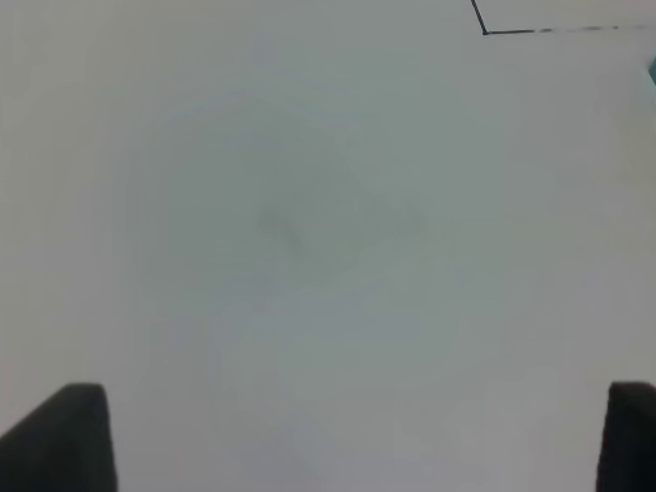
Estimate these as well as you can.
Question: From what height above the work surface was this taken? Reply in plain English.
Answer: It's 34.2 cm up.

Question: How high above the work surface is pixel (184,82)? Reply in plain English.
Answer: Its height is 0.0 cm.

